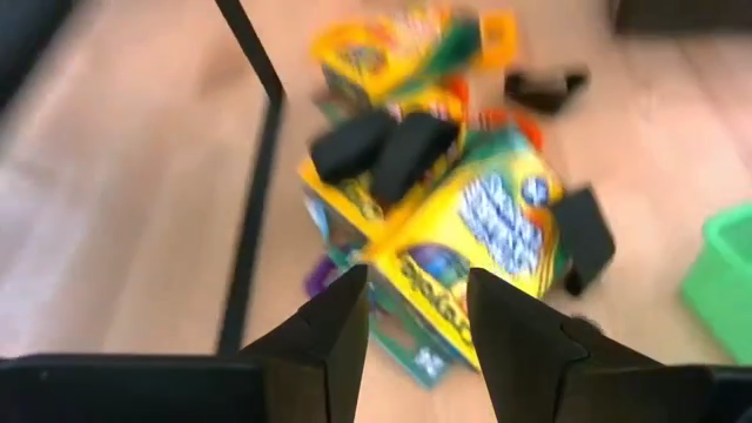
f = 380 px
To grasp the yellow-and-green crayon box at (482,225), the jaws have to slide right.
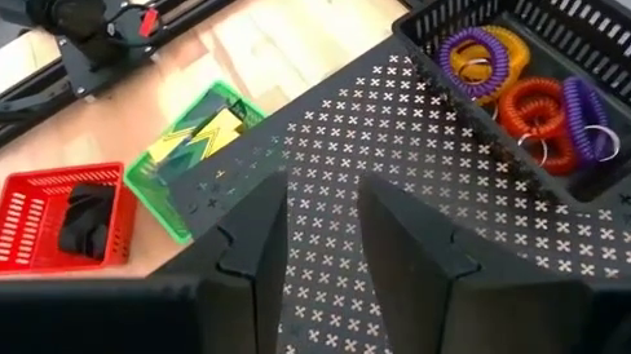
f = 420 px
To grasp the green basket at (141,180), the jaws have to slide left.
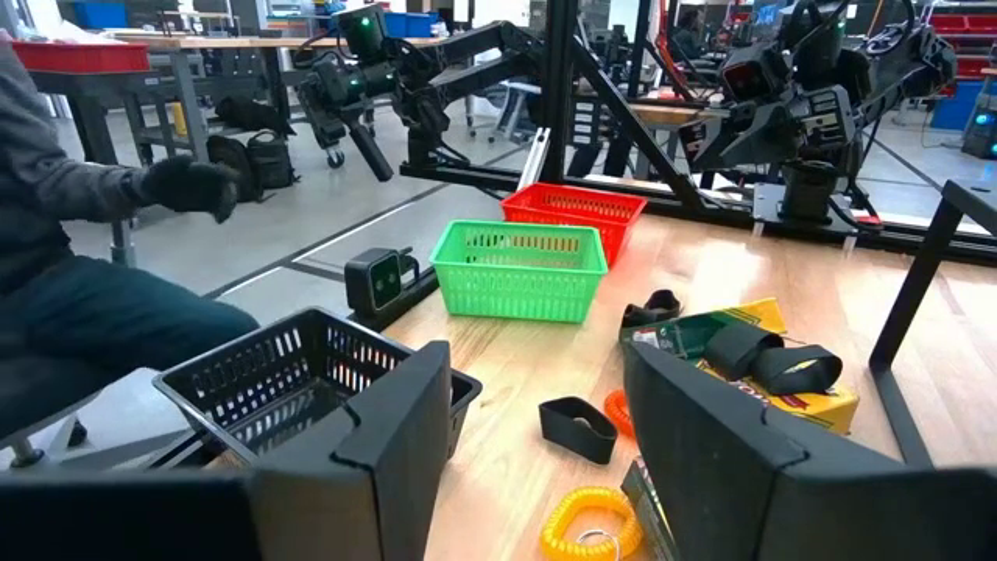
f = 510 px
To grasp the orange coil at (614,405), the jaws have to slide right.
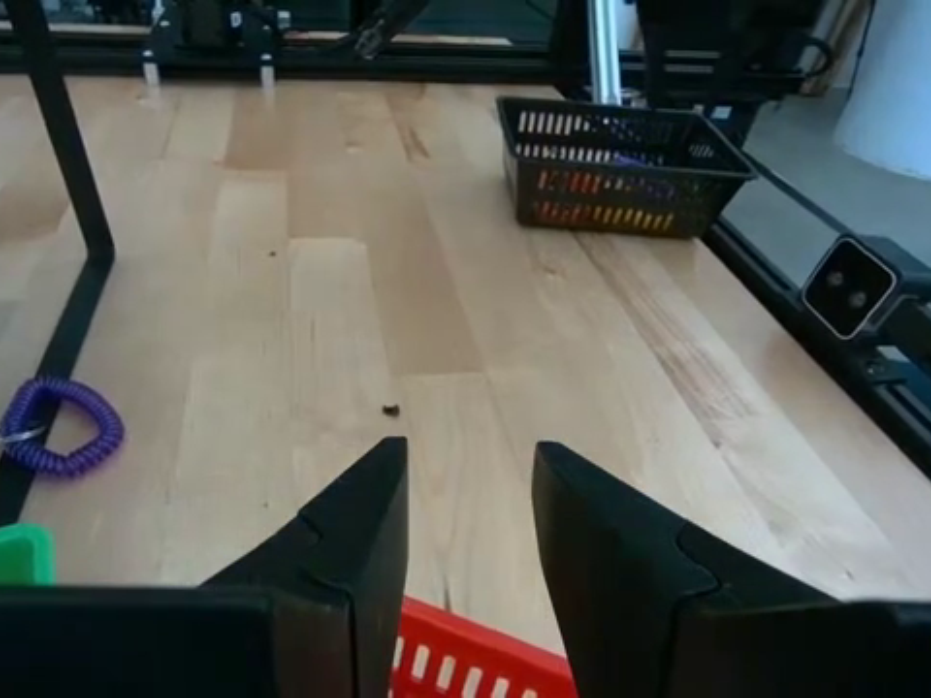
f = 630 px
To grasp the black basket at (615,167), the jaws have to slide right.
